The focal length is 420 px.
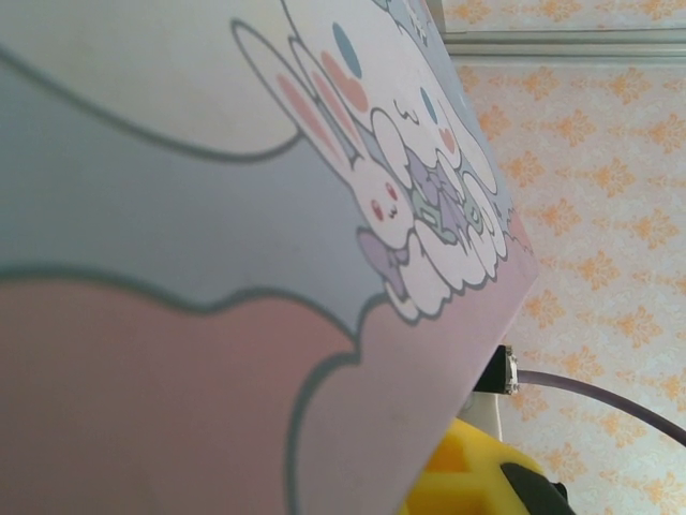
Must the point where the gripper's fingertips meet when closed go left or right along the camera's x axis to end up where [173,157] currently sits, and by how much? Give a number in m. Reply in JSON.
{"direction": "left", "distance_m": 0.017}

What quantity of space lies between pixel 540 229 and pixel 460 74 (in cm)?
29.9

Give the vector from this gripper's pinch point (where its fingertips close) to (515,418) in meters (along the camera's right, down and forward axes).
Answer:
(0.265, 0.206, 0.535)

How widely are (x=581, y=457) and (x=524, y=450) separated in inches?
2.96

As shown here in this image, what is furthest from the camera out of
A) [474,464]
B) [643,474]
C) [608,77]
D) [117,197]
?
[608,77]

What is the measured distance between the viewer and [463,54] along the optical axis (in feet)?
2.326

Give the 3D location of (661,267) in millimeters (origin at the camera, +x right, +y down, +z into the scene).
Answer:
(460, 13, 592)

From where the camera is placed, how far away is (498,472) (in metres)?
0.060

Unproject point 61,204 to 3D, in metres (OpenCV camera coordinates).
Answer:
(-0.022, -0.004, 0.033)

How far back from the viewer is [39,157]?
3.3 cm

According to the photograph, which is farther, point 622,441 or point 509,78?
point 509,78

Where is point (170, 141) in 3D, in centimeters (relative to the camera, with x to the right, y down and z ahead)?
(-1.6, -1.1, 4.0)

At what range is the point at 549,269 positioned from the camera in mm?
640

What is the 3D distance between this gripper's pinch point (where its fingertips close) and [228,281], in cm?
6.4

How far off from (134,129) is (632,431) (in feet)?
2.424

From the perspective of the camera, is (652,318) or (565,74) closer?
(652,318)

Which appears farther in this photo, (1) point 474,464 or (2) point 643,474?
(2) point 643,474

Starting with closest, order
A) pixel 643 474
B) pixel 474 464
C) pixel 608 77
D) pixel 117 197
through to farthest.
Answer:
1. pixel 117 197
2. pixel 474 464
3. pixel 643 474
4. pixel 608 77

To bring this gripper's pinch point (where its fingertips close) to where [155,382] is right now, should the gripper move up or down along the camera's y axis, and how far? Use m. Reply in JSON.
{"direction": "up", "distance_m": 0.025}

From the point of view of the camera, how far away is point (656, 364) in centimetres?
58.2

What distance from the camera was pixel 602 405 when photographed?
0.597 metres

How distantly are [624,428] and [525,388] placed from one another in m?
0.135

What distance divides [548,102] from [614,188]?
0.556ft

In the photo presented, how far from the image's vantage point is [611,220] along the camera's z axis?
0.620 m

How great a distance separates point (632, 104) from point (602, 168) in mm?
105

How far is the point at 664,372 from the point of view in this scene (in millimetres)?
579

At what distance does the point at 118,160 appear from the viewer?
3.6cm
